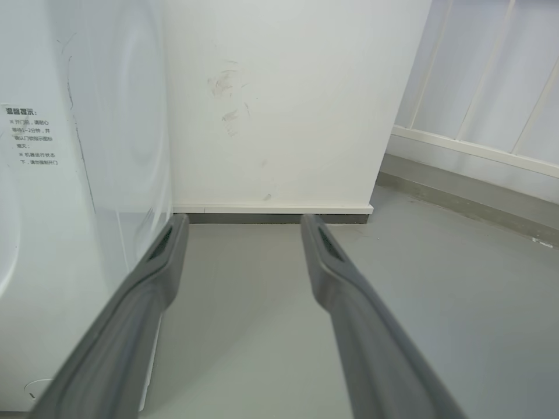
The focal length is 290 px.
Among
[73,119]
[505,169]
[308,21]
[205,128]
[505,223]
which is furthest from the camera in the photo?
[505,169]

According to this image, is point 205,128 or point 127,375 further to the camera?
point 205,128

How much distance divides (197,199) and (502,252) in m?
1.070

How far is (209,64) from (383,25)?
1.570ft

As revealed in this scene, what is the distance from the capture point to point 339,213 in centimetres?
106.8

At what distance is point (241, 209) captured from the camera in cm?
99.5

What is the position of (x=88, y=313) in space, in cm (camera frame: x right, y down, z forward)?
(-23.0, 12.7, 32.1)

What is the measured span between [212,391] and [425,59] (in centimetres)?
157.6

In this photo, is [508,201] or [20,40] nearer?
[20,40]

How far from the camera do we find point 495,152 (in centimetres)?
140.8

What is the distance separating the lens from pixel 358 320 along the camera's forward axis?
0.076 metres

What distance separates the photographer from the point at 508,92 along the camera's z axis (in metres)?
1.313

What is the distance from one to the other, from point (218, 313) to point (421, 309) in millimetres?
532

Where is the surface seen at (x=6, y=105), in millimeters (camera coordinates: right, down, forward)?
(-210, -81, 192)

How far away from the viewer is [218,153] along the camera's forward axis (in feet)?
2.945

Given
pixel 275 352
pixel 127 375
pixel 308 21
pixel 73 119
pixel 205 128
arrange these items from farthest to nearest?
pixel 205 128, pixel 308 21, pixel 275 352, pixel 73 119, pixel 127 375

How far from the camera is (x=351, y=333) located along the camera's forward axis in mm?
77

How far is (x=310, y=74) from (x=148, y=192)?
0.580m

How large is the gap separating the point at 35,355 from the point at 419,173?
1.580 m

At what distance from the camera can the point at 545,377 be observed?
0.677m

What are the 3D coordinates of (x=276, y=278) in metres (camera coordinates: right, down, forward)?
(-0.010, 0.196, 0.828)

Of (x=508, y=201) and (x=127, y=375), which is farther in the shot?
(x=508, y=201)

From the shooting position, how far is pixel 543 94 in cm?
125.9
